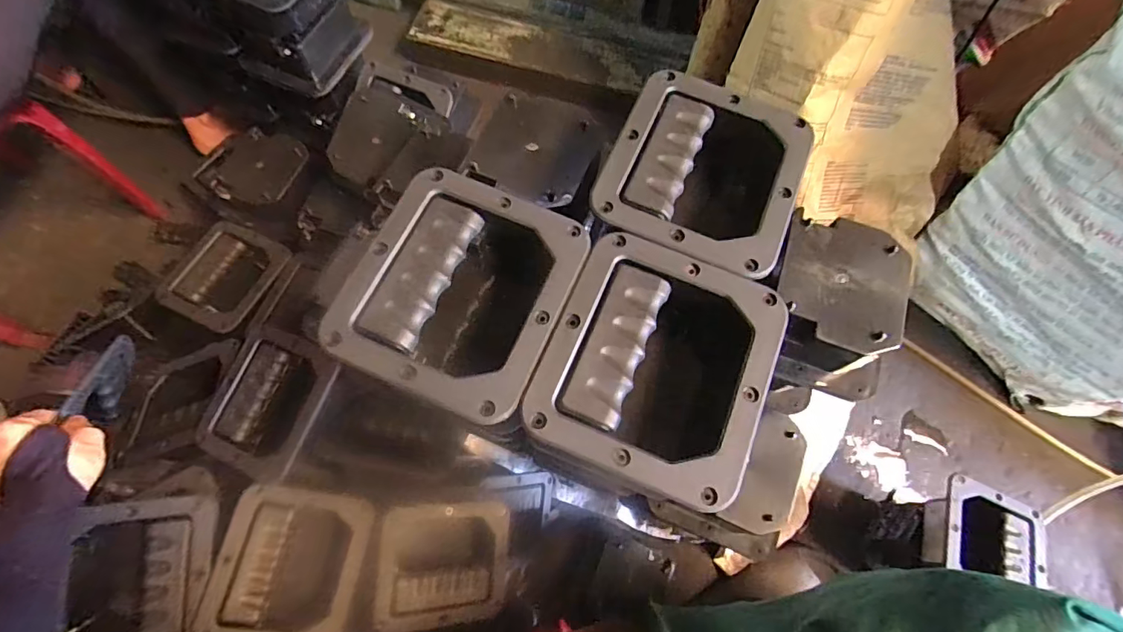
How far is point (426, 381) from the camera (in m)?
0.317
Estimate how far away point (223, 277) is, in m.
0.705
